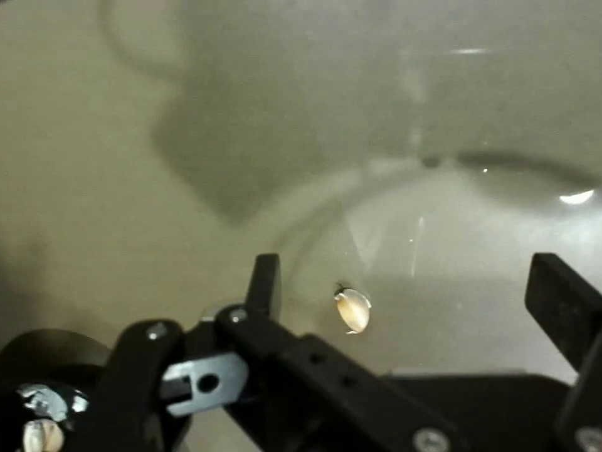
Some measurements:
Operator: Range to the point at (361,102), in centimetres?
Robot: 27.3 cm
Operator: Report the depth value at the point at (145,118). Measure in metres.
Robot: 0.316 m
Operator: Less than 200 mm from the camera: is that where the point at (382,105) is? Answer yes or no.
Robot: No
